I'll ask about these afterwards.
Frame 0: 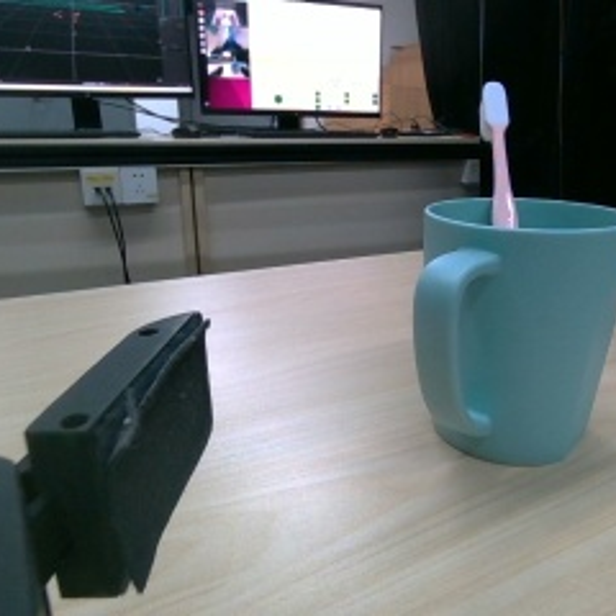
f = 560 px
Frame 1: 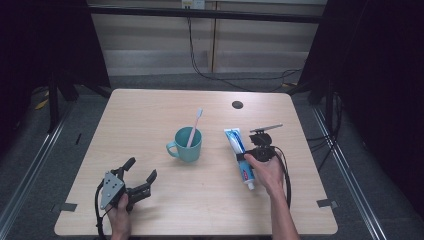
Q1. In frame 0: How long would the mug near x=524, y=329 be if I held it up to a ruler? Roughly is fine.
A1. 5 inches

